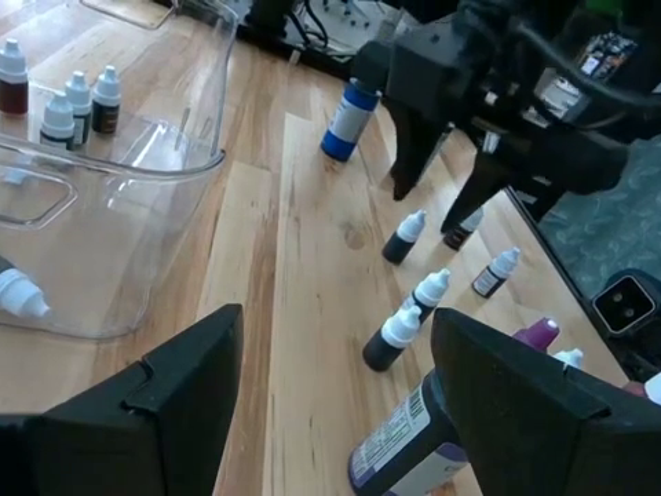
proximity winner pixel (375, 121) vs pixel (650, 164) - pixel (375, 121)
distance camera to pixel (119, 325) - 21.5 cm
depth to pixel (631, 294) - 40.7 cm
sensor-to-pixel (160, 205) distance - 16.2 cm
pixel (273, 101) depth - 51.3 cm
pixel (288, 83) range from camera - 57.6 cm
